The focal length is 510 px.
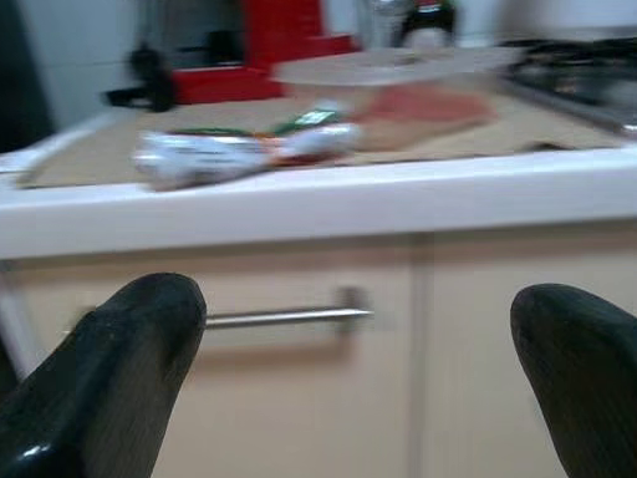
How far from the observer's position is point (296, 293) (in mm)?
382

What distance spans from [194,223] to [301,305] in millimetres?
102

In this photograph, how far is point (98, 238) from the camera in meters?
0.351

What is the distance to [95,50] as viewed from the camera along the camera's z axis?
2.728ft

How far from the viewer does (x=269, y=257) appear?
1.212ft

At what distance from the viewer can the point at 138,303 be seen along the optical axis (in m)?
0.082

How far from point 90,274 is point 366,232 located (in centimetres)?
20.5

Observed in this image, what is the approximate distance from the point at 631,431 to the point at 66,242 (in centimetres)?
36.0

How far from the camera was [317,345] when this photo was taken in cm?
40.5

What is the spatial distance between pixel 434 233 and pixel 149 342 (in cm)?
31.2

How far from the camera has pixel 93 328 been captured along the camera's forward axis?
2.90 inches

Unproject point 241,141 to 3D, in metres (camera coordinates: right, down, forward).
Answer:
(-0.052, -0.066, 0.348)

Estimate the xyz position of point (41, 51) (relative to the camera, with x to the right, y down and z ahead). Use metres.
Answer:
(-0.455, -0.308, 0.835)

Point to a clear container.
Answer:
(396, 70)

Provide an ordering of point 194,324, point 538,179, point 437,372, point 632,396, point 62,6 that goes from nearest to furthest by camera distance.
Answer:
point 632,396 < point 194,324 < point 538,179 < point 437,372 < point 62,6

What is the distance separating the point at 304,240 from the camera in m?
0.365

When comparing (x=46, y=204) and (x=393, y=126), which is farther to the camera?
(x=393, y=126)

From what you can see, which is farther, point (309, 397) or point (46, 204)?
point (309, 397)
